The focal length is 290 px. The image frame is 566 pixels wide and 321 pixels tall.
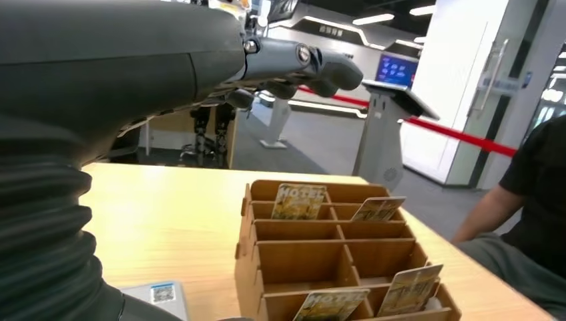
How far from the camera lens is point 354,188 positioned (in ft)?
1.321

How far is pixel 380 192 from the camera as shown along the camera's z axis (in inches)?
16.37

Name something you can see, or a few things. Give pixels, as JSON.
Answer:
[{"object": "room key cards", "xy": [298, 201]}]
